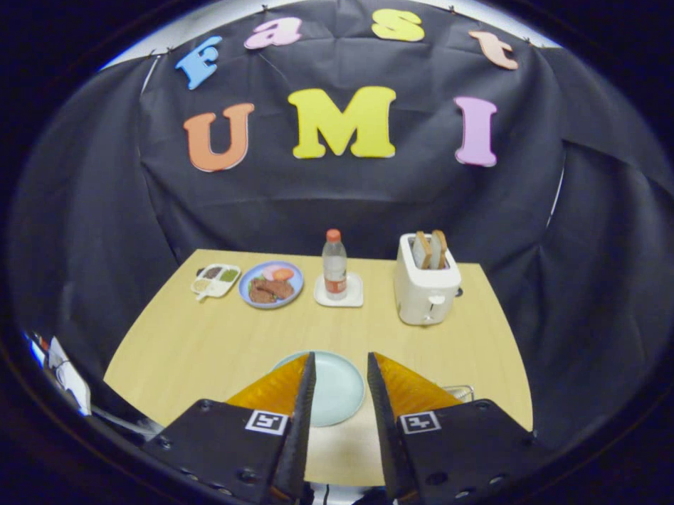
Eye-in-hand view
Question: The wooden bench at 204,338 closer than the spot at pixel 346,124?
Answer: Yes.

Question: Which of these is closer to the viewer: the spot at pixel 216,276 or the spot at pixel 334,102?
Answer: The spot at pixel 334,102.

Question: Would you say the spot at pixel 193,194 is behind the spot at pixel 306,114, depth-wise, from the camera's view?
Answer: Yes.

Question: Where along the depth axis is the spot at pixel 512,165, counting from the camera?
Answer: Roughly 59.6 cm.

